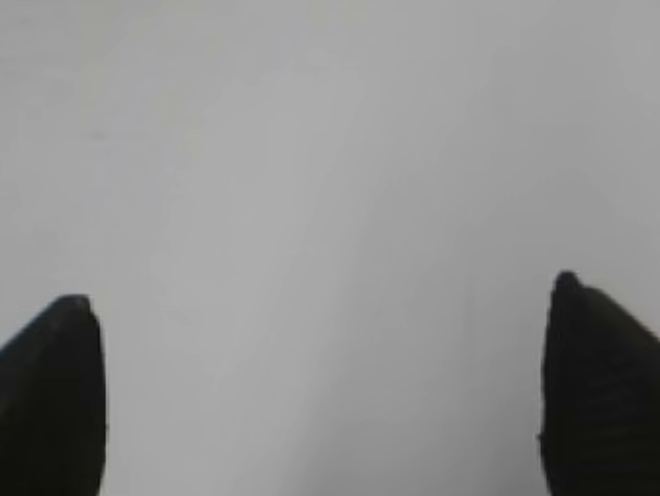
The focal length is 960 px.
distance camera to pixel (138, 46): 43 cm
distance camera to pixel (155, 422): 35 cm
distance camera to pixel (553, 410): 12 cm
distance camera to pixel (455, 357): 36 cm
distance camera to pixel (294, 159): 40 cm
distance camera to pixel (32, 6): 45 cm
